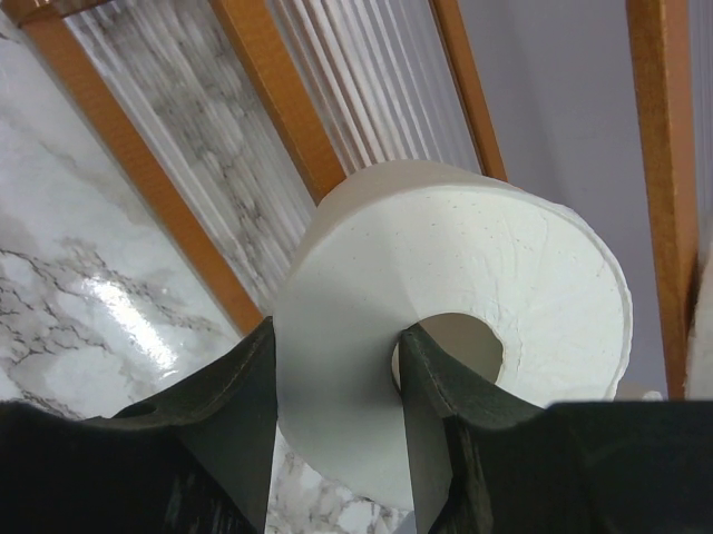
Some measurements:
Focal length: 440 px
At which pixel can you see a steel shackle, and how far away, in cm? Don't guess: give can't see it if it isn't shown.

can't see it

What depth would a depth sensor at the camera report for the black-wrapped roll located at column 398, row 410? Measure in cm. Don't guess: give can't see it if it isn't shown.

can't see it

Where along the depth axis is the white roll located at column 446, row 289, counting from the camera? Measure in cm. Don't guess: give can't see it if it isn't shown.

roughly 12.5 cm

